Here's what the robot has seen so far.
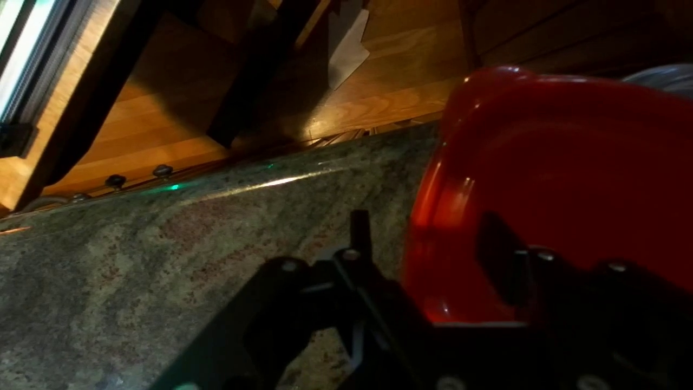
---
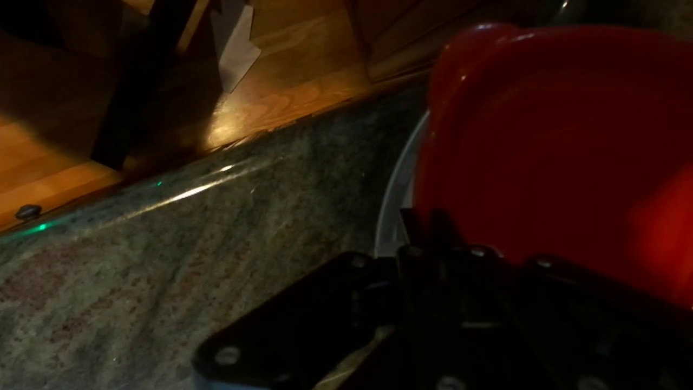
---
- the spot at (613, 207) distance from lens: 8 inches
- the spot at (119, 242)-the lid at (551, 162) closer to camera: the lid at (551, 162)
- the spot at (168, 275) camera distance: 10 inches
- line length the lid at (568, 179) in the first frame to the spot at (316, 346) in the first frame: 8 inches
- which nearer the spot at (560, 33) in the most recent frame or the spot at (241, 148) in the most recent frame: the spot at (560, 33) in the most recent frame
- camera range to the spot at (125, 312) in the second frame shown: 10 inches
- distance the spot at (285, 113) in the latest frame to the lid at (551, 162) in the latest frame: 40 inches
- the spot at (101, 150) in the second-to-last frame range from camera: 47 inches
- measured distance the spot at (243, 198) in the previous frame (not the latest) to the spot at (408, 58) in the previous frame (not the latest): 38 inches
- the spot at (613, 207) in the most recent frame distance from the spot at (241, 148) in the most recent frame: 9 inches
